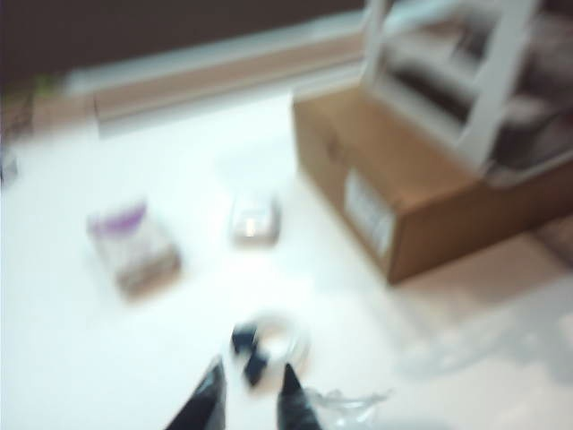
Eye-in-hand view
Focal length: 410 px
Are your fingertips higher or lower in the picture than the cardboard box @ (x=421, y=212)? lower
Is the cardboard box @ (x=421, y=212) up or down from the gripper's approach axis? down
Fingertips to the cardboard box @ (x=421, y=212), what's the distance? approximately 21 cm
